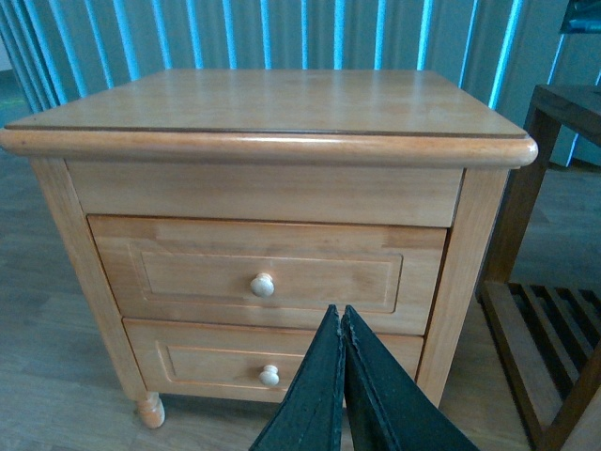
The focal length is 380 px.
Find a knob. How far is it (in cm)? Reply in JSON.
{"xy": [261, 286], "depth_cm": 39.1}
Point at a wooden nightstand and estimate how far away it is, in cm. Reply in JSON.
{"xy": [226, 204], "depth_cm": 36.3}
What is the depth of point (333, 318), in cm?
9.0
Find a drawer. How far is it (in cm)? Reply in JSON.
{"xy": [176, 270], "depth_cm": 41.5}
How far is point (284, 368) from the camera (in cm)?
48.6
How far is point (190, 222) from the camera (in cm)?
38.1
